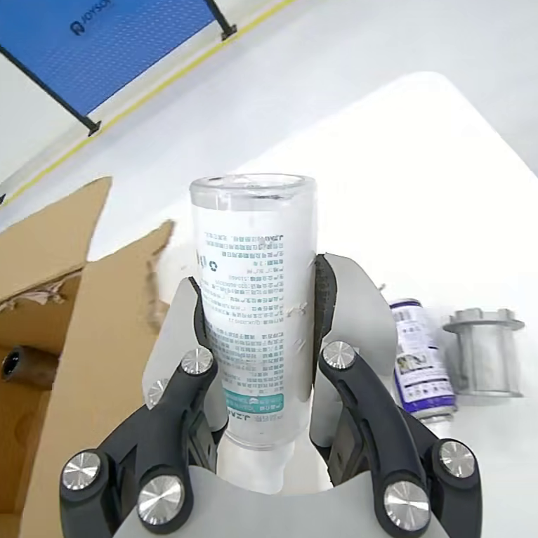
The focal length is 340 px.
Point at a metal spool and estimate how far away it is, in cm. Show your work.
Location: (485, 353)
Opposite edges: (481, 396), (483, 311)
Apparent size = sqrt((483 - 481)^2 + (396 - 311)^2) = 85 px
Physical size: about 6.3 cm
Distance = focal length * physical size / apparent size = 340 * 6.3 / 85 = 25.2 cm
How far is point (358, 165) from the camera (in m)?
0.446
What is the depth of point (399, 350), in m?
0.271
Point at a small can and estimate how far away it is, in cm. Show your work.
Location: (420, 362)
Opposite edges: (400, 301), (433, 420)
Apparent size = sqrt((433 - 400)^2 + (420 - 301)^2) = 123 px
Physical size: about 9.5 cm
Distance = focal length * physical size / apparent size = 340 * 9.5 / 123 = 26.3 cm
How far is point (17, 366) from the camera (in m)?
0.444
